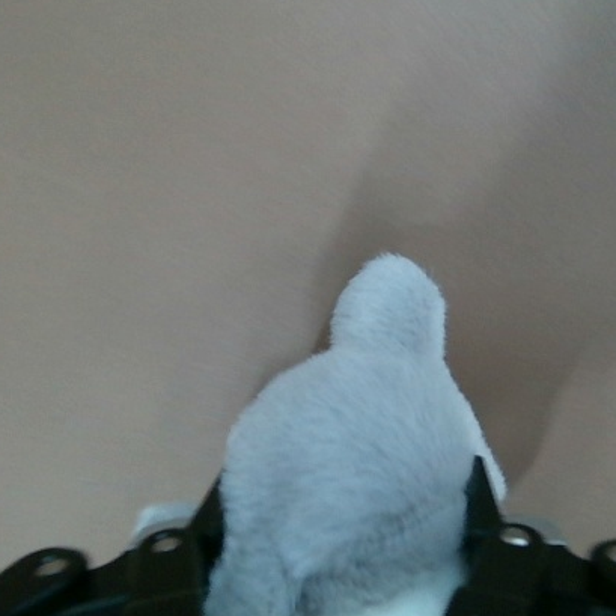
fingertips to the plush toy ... 4.4 centimeters
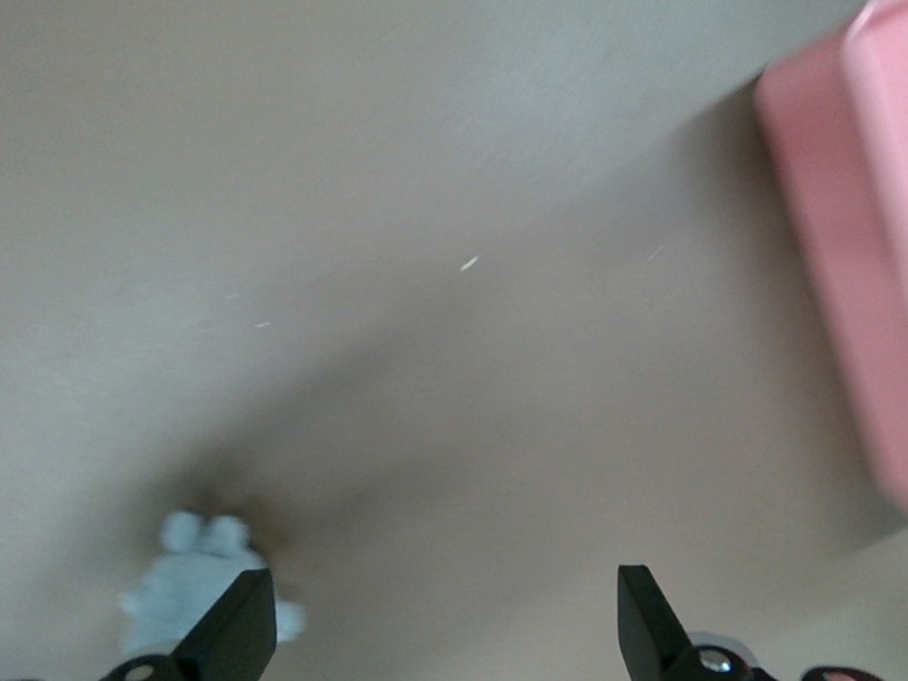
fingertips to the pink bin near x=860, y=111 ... 26.0 centimeters
